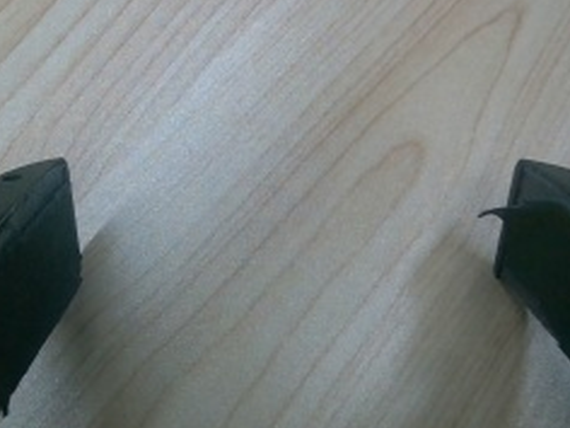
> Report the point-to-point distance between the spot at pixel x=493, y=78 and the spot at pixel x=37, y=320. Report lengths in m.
The distance is about 0.107 meters.
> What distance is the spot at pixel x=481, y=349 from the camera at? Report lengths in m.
0.098 meters, roughly.
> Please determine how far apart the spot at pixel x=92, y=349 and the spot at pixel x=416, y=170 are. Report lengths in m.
0.073 meters
